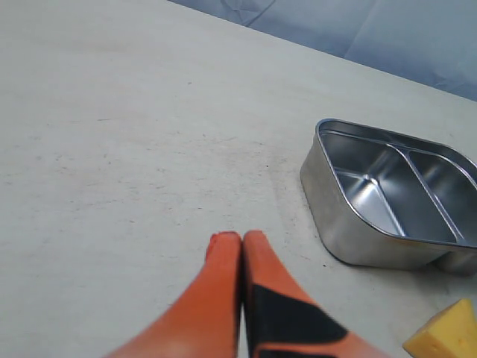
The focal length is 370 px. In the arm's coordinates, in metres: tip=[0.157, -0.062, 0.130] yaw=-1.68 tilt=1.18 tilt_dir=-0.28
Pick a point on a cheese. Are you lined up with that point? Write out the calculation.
Cheese: pixel (446, 335)
Going straight down, the gripper lands: below the image
Offset right in the image ≈ 0.207 m
Offset up in the image ≈ 0.040 m
Image right, in the arm's axes = (cos(yaw), sin(yaw)) = (cos(-1.68), sin(-1.68)) = (-0.109, -0.994)
Image up, in the arm's axes = (-sin(yaw), cos(yaw)) = (0.994, -0.109)
Move = offset right · image right + offset up · image up = 0.207 · (-0.109, -0.994) + 0.040 · (0.994, -0.109) = (0.017, -0.210) m
Target = tip + move = (0.157, -0.062) + (0.017, -0.210) = (0.174, -0.272) m
Length of the move = √(0.017² + (-0.210)²) = 0.211 m
Lined up (within 0.02 m)? 0.211 ≥ 0.02, so no
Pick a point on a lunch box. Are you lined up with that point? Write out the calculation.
Lunch box: pixel (336, 217)
Going straight down, the gripper lands: below the image
Offset right in the image ≈ 0.128 m
Offset up in the image ≈ 0.121 m
Image right, in the arm's axes = (cos(yaw), sin(yaw)) = (cos(-1.68), sin(-1.68)) = (-0.109, -0.994)
Image up, in the arm's axes = (-sin(yaw), cos(yaw)) = (0.994, -0.109)
Move = offset right · image right + offset up · image up = 0.128 · (-0.109, -0.994) + 0.121 · (0.994, -0.109) = (0.106, -0.140) m
Target = tip + move = (0.157, -0.062) + (0.106, -0.140) = (0.263, -0.202) m
Length of the move = √(0.106² + (-0.140)²) = 0.176 m
Lined up (within 0.02 m)? 0.176 ≥ 0.02, so no
